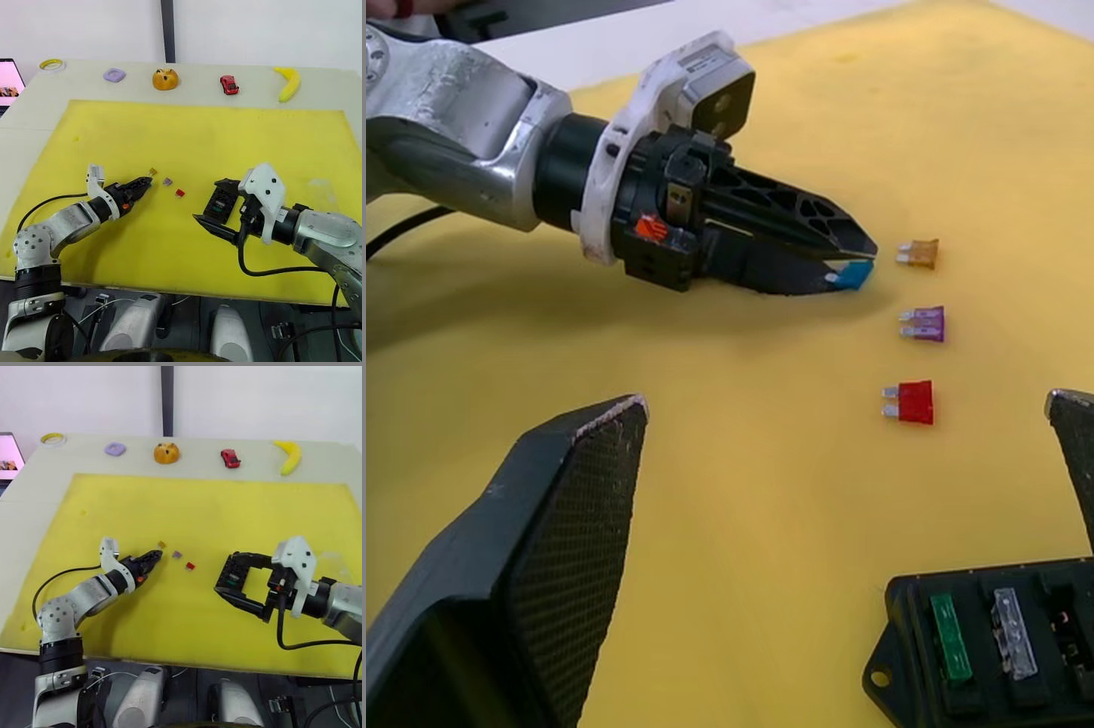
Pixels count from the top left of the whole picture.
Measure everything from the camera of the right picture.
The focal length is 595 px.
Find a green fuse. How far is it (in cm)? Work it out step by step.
Position in the image: (950, 634)
Endpoints: (940, 594), (962, 682)
Apparent span = √((962 − 940)² + (682 − 594)²) = 91 px
Physical span ≈ 2.3 cm
Depth = focal length × physical span / apparent span = 595 × 2.3 / 91 = 15.0 cm
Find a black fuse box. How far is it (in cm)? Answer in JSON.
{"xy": [986, 649], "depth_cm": 15.8}
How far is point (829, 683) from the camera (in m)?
0.172
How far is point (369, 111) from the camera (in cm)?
22.8
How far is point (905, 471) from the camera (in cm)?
22.0
